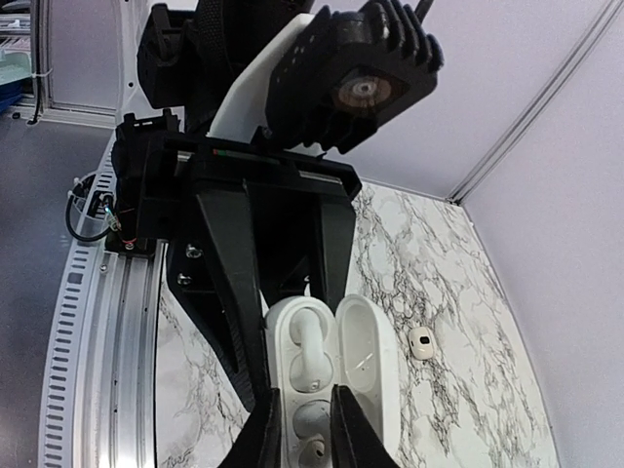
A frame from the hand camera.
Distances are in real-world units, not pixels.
Question: Compute the norm of the vector from point (168, 234) to point (435, 158).
Answer: Approximately 75.6 centimeters.

Question: Judging by depth only, is point (548, 417) nearer to the viewer than point (281, 183)?
Answer: No.

Question: Taking depth into account, what's the distance between point (384, 214) and point (281, 183)?
Answer: Approximately 55.5 centimeters.

Question: depth of point (168, 234)
Answer: Approximately 14.2 centimeters.

Question: Need depth of point (384, 214) from the camera.
Answer: Approximately 66.1 centimeters.

Question: How far back is point (435, 158) relative to point (153, 391), as seen by the camera?
Answer: Approximately 45.8 centimeters.

Question: camera to point (366, 279) distance pls
Answer: Approximately 53.5 centimeters.

Question: What is the Euclidean distance between point (548, 417) and point (153, 391)?
Answer: Approximately 72.9 centimeters.

